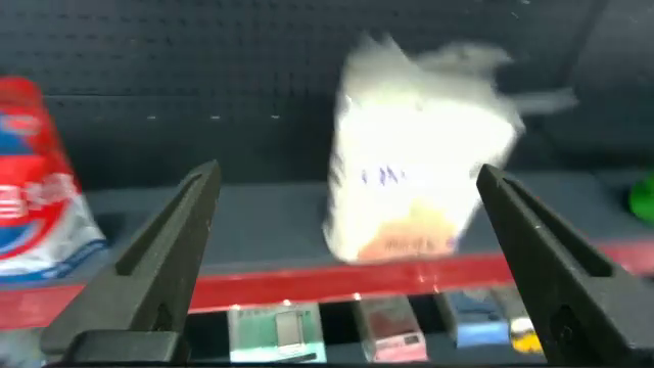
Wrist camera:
Between the point at 213,101 and the point at 125,176, the lens is nearest to the point at 125,176.
Relative to the camera, the point at 144,16 sits at a depth of forty-three centimetres.
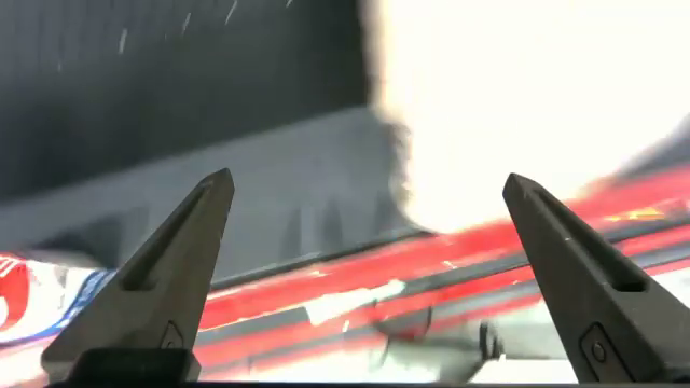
Between the point at 389,220 and the point at 76,67, the lens is nearest to the point at 389,220.
Relative to the camera, the point at 139,237 sits at a depth of thirty-one centimetres.
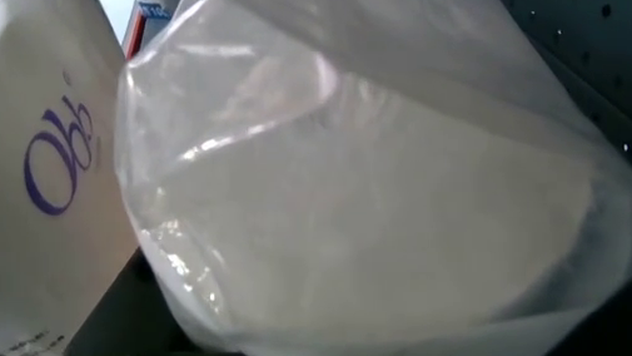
Between the point at 34,73 and the point at 591,82, the lens is nearest to the point at 34,73.
Relative to the camera, the point at 30,347 sits at a depth of twelve centimetres.
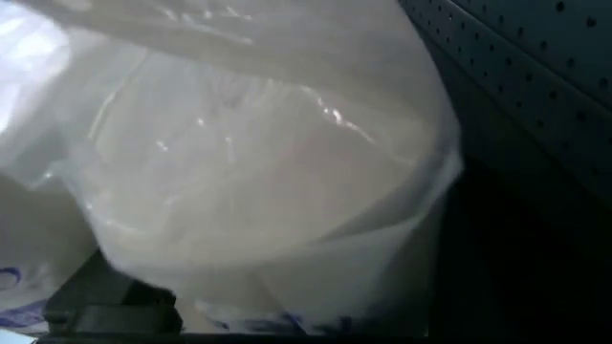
Relative to the camera, the point at 444,49 sits at a depth of twenty-eight centimetres.
